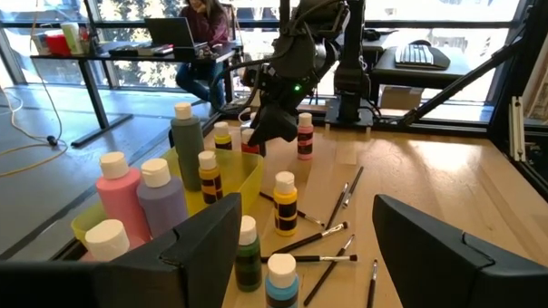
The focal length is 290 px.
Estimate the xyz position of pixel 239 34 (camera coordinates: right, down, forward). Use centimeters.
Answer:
(-36.1, -123.4, 304.0)

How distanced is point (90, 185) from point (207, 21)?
63.21 inches

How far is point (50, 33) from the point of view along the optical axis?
2.180m

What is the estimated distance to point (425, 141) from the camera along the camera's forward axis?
2.349 ft

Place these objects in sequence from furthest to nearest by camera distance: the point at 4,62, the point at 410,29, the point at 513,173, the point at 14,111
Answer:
the point at 4,62
the point at 14,111
the point at 410,29
the point at 513,173

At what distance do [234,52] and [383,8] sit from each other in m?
1.779

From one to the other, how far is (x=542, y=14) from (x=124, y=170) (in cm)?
80.9

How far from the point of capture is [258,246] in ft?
1.125

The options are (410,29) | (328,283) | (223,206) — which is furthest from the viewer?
(410,29)

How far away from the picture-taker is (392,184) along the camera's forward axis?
0.563 metres

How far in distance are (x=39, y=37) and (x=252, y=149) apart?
2519 mm

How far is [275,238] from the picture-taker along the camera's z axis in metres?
0.445

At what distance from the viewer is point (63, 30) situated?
2126mm

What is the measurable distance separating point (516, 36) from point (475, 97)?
293.9 cm

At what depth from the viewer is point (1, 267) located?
0.118 feet

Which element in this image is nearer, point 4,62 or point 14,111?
point 14,111

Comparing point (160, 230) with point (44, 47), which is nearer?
point (160, 230)

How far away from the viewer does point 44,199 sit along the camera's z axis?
6.370ft

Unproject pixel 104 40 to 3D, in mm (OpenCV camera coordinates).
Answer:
(-2064, -1389, 3590)

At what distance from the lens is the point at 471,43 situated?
297.7 centimetres

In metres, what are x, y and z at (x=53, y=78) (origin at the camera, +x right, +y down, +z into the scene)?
(-2.842, -0.974, 3.791)

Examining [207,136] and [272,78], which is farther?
[207,136]

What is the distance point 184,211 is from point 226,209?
0.911 ft
